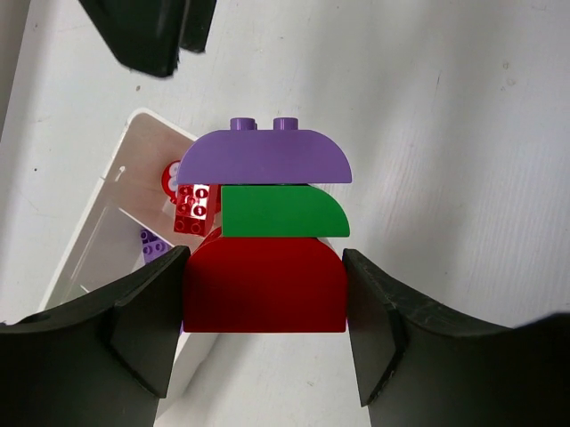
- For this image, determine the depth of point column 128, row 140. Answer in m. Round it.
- About 0.30 metres.
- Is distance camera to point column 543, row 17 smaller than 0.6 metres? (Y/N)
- Y
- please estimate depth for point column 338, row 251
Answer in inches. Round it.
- Approximately 13 inches.
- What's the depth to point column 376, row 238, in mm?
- About 318 millimetres.
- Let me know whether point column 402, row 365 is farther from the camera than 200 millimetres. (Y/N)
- N
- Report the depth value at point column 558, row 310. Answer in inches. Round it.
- I'd say 11 inches.
